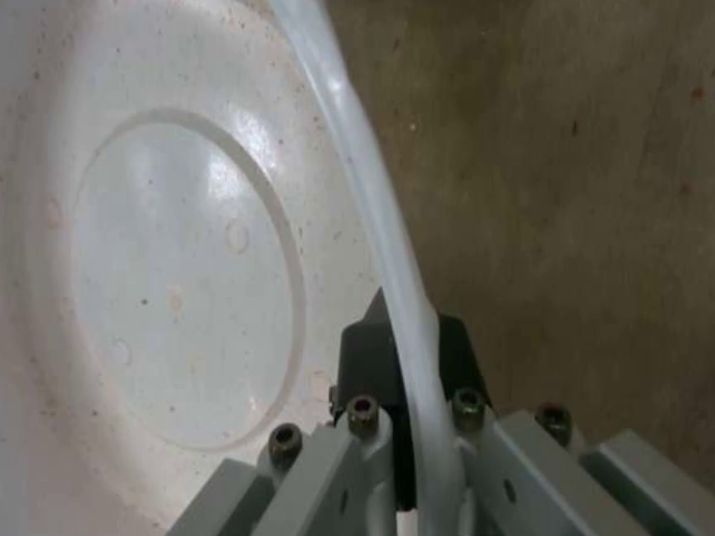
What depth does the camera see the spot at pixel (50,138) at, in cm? around 17.0 cm
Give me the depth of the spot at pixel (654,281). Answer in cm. around 70.7 cm
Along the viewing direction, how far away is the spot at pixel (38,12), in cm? around 15.3 cm
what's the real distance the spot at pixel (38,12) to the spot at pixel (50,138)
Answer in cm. around 3.6 cm
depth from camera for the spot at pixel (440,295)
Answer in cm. around 84.3 cm
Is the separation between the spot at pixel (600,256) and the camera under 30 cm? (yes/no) no
